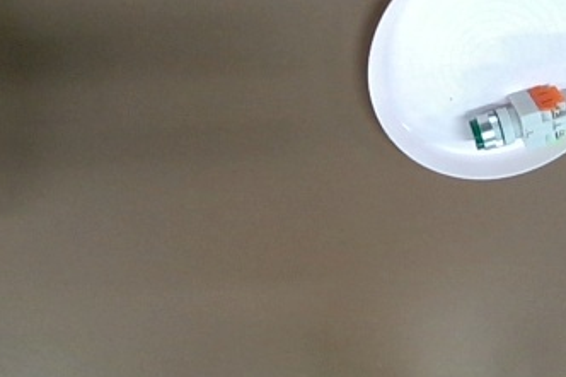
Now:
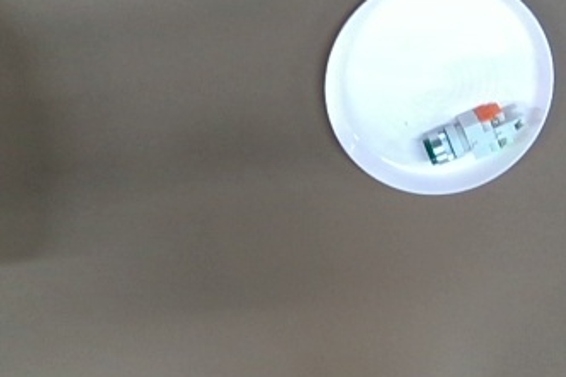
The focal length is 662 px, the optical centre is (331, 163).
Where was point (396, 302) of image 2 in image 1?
[409, 279]
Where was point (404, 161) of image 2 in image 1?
[444, 140]
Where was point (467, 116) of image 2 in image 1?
[522, 98]
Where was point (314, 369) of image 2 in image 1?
[313, 338]
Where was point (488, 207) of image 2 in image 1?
[523, 192]
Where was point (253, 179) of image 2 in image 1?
[270, 146]
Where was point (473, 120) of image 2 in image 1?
[529, 105]
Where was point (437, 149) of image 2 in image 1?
[486, 133]
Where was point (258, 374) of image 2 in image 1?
[253, 340]
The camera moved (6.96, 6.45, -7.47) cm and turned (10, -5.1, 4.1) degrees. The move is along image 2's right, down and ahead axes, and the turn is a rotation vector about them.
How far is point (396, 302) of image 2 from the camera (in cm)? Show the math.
In image 1: (409, 279)
Lens distortion: small
Without the rotation = (409, 279) rotated by (-10, 5.1, -4.1) degrees = (488, 397)
Disparity in y = 397 - 302 = 95 px
Pixels from centre = 397 - 163 = 234 px
Depth = (focal length × move down - pixels from centre × move ahead) / disparity = (662 × 6.45 - 234 × (-7.47)) / 95 = (4269.9 - (-1747.98)) / 95 = 6017.88 / 95 = 63.3 cm
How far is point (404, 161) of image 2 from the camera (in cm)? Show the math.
In image 1: (444, 140)
Lens distortion: small
Without the rotation = (444, 140) rotated by (-10, 5.1, -4.1) degrees = (509, 246)
Disparity in x = 509 - 404 = 105 px
Pixels from centre = 509 - 331 = 178 px
Depth = (focal length × move right - pixels from centre × move ahead) / disparity = (662 × 6.96 - 178 × (-7.47)) / 105 = (4607.52 - (-1329.66)) / 105 = 5937.18 / 105 = 56.5 cm
